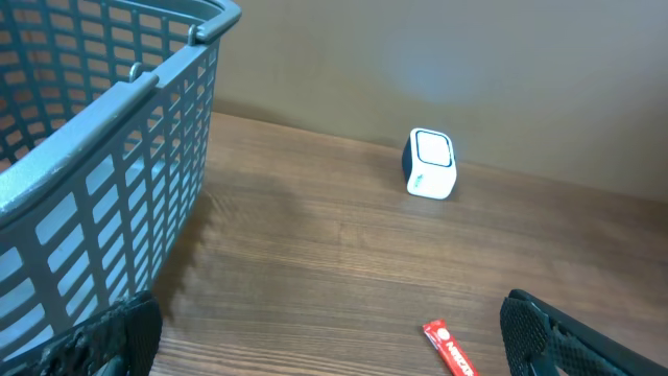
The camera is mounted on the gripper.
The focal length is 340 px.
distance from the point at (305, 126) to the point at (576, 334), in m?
0.730
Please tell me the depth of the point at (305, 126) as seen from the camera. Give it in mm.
768
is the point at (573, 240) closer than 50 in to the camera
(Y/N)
Y.
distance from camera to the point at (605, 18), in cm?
61.3
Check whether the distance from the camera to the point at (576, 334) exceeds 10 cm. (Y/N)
N.
